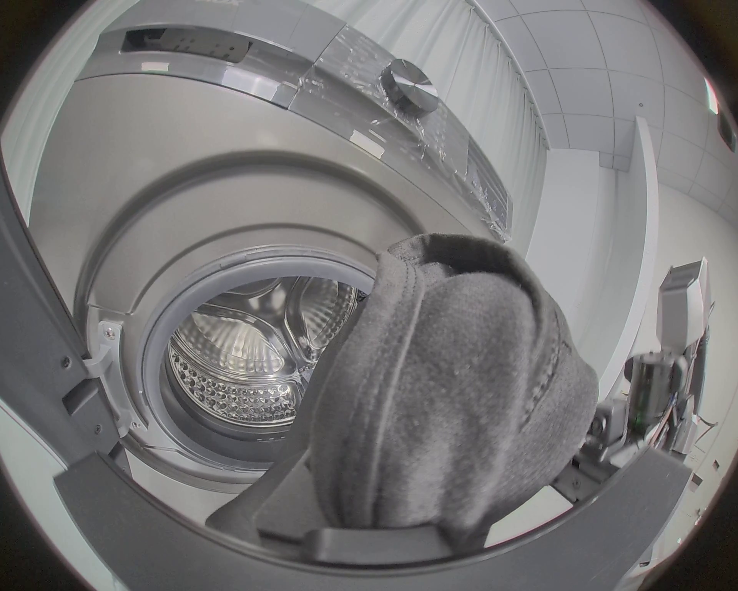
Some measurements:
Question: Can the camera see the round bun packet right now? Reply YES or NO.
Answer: NO

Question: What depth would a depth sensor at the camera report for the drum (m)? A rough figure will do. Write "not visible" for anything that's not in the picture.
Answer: 0.44 meters

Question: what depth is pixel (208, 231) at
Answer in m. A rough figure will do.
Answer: 0.12 meters

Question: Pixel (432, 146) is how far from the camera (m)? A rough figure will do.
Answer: 0.16 meters

